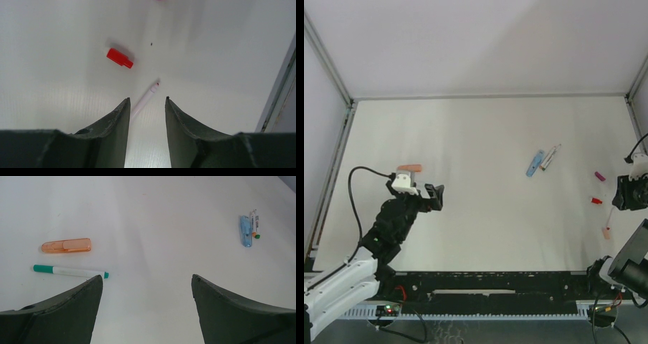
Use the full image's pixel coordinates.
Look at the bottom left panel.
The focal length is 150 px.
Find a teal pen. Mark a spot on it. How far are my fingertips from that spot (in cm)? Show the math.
Where the fingertips would meet: at (147, 278), depth ≈ 14.9 cm
Teal pen: at (69, 271), depth ≈ 26.2 cm
Ahead = object depth − fingertip depth = 26.2 − 14.9 = 11.3 cm
Right of the fingertips ≈ -13.7 cm
Down from the fingertips ≈ 0.1 cm
Total distance = √(ahead² + right² + down²) = √(11.3² + (-13.7)² + 0.1²) = 17.8 cm
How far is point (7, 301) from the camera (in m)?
0.224
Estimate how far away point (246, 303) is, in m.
0.079
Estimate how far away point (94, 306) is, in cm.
12.5
